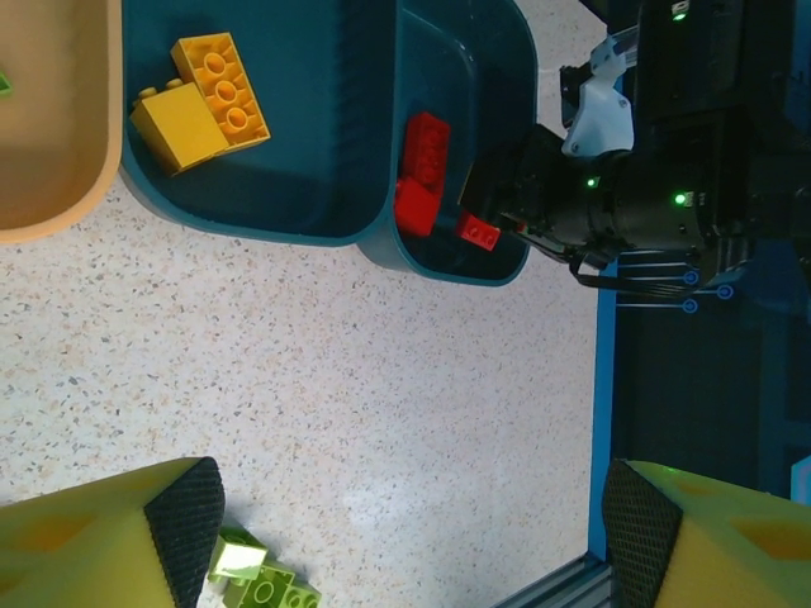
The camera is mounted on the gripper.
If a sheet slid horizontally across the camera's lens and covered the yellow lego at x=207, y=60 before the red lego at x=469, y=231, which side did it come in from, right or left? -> Left
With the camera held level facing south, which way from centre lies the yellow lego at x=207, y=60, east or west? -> East
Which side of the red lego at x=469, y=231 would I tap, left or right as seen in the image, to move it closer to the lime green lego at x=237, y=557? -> Right
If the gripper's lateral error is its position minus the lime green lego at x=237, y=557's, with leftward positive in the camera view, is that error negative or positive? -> Negative
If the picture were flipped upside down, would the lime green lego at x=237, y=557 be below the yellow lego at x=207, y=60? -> No
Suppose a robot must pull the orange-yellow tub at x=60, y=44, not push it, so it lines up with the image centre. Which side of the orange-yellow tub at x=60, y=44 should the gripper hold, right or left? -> Right
